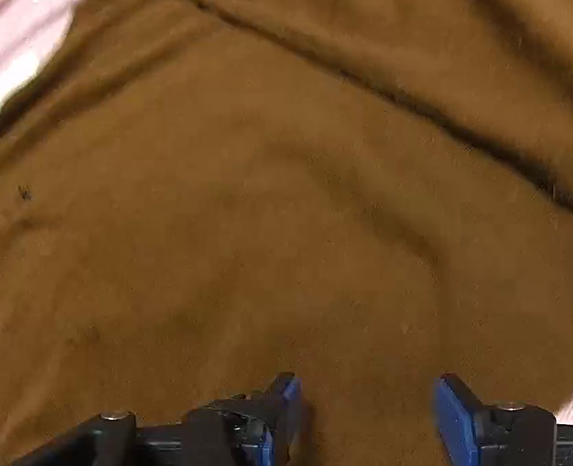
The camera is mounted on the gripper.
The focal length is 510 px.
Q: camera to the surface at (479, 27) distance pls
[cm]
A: About 20.6 centimetres
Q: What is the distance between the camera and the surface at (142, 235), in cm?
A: About 23.4 centimetres
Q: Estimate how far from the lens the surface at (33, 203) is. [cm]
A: About 27.9 centimetres
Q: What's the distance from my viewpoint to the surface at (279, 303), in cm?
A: About 19.6 centimetres
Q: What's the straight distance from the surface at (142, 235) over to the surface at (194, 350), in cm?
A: About 6.3 centimetres
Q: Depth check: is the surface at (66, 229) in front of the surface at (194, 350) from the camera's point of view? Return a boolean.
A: False
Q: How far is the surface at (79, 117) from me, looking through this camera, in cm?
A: About 29.3 centimetres
